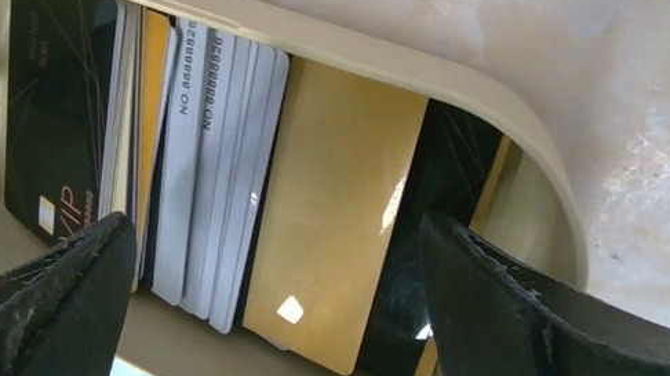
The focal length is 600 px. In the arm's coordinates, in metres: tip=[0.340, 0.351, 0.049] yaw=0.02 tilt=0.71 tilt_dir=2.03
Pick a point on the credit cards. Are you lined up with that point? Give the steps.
Credit cards: pixel (219, 164)
Spot straight below the gripper: (285, 213)
Gap right in the image ≈ -0.018 m
Gap up in the image ≈ 0.012 m
Image right, in the arm's axes = (cos(yaw), sin(yaw)) = (cos(0.02), sin(0.02)) = (1.000, 0.020)
Image up, in the arm's axes = (-sin(yaw), cos(yaw)) = (-0.020, 1.000)
Move = gap right * image right + gap up * image up = -0.018 * (1.000, 0.020) + 0.012 * (-0.020, 1.000) = (-0.018, 0.012) m
Target = tip + move = (0.340, 0.351) + (-0.018, 0.012) = (0.322, 0.363) m
Length of the move = sqrt((-0.018)^2 + 0.012^2) = 0.022 m
Lined up (within 0.02 m)? 0.022 >= 0.02, so no
